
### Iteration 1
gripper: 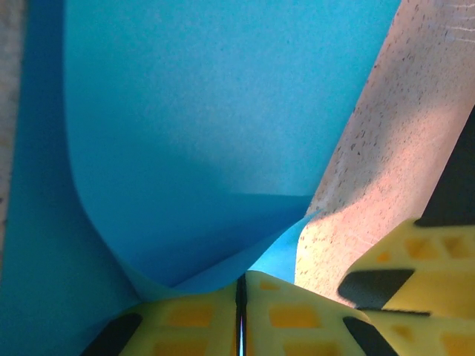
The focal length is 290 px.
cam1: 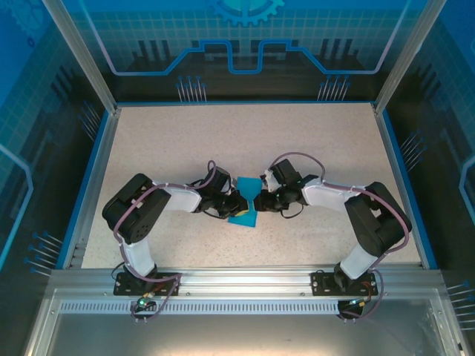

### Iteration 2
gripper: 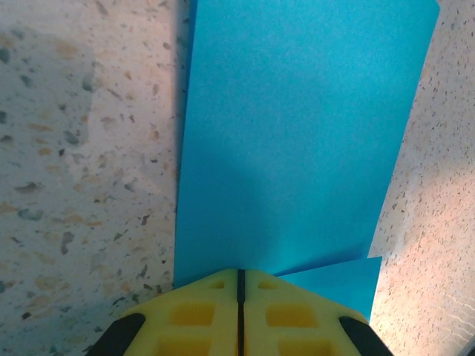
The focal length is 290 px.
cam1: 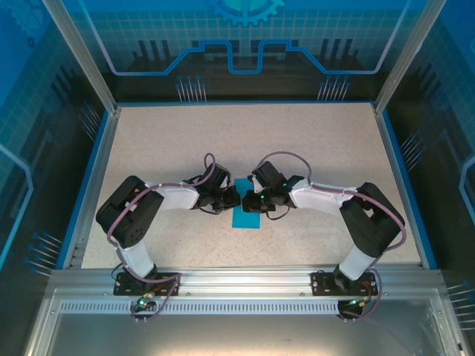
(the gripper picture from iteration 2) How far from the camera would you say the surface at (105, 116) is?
0.061m.

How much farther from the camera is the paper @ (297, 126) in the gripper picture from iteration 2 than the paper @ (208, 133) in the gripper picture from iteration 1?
0.031m.

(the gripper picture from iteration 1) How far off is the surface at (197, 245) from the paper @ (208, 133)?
0.030m.

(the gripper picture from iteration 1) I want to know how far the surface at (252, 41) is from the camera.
0.060m.

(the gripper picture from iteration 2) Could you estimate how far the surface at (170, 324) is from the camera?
0.064m.

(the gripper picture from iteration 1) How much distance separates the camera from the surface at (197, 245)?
0.075m.

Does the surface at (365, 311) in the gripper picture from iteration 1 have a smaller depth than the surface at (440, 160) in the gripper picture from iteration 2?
Yes.

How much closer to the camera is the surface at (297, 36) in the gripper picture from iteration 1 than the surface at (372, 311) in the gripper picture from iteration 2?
0.096m.

